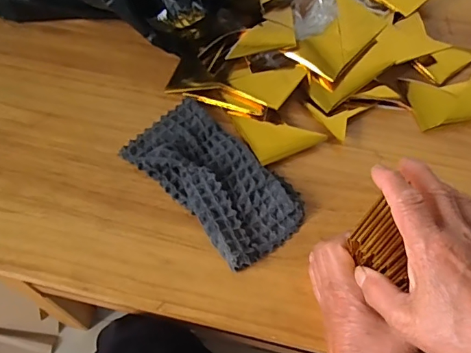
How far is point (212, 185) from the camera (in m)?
0.439
